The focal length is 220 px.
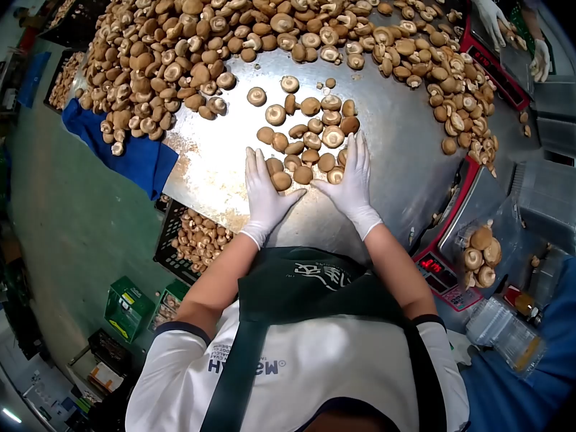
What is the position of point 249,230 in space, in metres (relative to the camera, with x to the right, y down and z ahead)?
(-0.075, 0.028, 0.430)

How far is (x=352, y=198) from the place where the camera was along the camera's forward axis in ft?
1.347

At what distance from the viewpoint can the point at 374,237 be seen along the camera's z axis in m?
0.390

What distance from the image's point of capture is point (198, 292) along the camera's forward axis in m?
0.338

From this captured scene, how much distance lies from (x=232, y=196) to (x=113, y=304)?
6.703 feet

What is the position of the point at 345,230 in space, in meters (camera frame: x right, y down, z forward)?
(0.130, 0.032, 0.486)

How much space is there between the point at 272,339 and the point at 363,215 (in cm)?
29.4

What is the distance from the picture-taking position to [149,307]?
148.5 centimetres

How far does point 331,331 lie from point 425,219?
406 mm

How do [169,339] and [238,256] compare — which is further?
[238,256]

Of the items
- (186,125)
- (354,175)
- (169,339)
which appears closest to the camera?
(169,339)

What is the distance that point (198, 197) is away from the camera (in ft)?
1.631

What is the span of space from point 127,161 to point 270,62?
458 mm

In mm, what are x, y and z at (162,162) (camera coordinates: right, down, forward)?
(-314, -136, 479)

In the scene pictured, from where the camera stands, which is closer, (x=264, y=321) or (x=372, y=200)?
(x=264, y=321)

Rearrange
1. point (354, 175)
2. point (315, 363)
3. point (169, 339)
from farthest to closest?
point (354, 175) > point (169, 339) > point (315, 363)

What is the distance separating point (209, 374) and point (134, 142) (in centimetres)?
57.9

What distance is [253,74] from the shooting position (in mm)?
426

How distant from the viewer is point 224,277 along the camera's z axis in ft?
1.188

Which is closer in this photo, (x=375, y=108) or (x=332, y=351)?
(x=332, y=351)

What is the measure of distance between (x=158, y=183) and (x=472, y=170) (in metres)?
0.760

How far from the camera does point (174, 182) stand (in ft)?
1.613

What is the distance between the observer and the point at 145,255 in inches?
56.51
